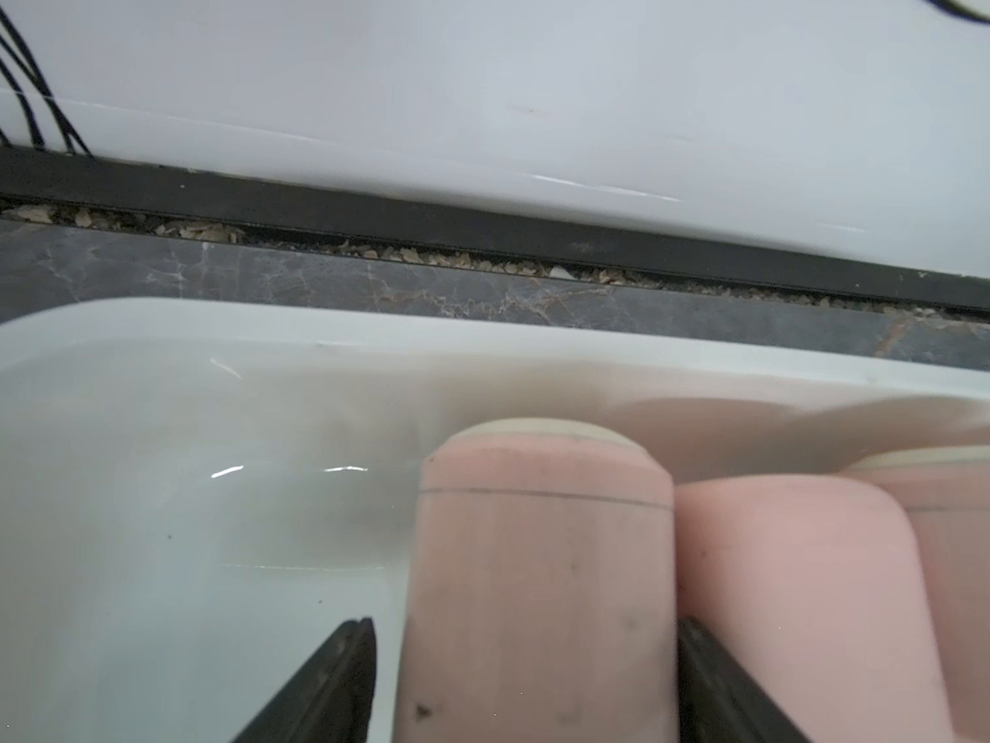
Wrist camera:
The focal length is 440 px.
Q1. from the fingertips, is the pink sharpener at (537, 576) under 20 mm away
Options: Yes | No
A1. No

